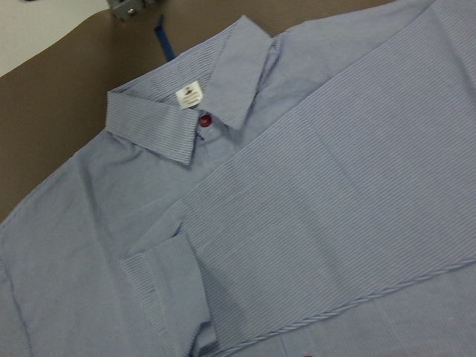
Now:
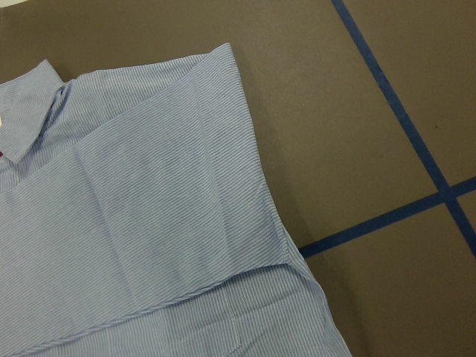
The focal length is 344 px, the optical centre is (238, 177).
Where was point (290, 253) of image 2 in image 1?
out of view
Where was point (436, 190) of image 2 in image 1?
out of view
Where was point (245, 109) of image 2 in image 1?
out of view
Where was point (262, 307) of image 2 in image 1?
out of view
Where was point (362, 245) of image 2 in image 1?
out of view
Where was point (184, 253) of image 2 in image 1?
[464, 213]
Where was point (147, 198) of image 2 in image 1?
[401, 155]
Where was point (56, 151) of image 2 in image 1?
[273, 113]
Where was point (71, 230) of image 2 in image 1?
[313, 197]
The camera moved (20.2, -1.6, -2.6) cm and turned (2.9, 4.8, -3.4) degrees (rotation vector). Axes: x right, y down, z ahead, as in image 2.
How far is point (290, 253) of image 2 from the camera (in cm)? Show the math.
In image 1: out of view, so can't triangulate
Estimated depth ~ 28.9 cm
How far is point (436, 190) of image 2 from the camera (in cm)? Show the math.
In image 1: out of view, so can't triangulate
Estimated depth ~ 29.5 cm
